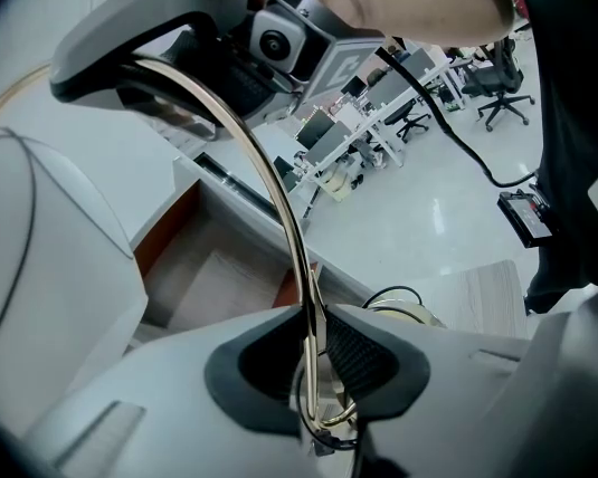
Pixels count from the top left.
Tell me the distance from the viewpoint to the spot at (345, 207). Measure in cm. Approximately 269 cm.
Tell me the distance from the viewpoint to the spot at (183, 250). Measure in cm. Approximately 34 cm.
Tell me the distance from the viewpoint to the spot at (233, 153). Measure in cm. Approximately 334 cm.
